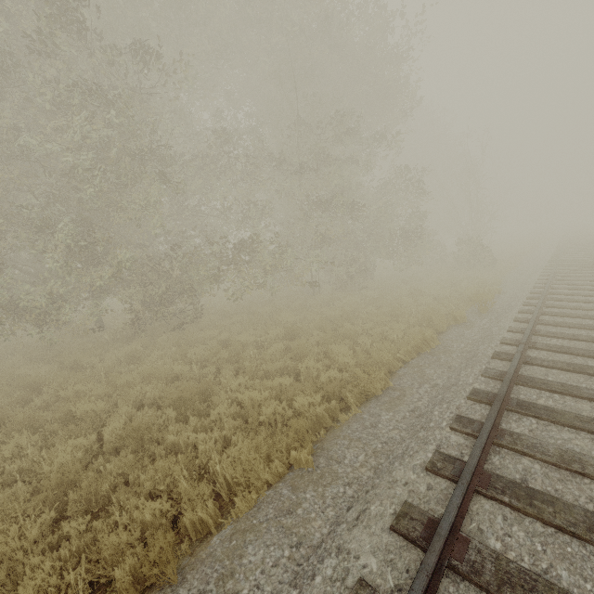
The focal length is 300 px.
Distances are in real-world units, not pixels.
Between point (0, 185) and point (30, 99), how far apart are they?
2842mm

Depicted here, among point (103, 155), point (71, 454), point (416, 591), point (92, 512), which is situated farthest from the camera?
point (103, 155)

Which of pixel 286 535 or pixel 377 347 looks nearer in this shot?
pixel 286 535

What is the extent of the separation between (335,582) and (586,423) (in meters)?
4.22

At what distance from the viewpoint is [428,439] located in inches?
172

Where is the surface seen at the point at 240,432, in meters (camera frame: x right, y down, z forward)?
(-1.01, 2.45, 5.35)

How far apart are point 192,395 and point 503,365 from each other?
22.0 ft

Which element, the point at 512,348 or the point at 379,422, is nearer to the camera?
the point at 379,422

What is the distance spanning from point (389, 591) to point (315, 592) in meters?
0.65

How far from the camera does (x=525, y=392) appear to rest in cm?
528

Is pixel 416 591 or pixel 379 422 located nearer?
pixel 416 591

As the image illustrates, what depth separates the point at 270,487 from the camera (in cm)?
421

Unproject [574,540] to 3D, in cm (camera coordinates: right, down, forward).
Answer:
(267, 235, 286)

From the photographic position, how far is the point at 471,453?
12.2ft

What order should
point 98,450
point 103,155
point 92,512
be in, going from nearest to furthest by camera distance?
point 92,512, point 98,450, point 103,155

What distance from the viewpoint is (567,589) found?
8.19ft

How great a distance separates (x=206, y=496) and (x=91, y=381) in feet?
19.4

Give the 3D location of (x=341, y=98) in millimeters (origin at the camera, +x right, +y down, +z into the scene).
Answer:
(2092, -9403, 14094)

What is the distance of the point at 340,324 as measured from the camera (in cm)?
1081

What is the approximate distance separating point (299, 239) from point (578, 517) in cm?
1362

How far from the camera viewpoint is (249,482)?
4500 mm

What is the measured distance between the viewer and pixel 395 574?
2.72 meters

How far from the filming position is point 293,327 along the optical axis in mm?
10289
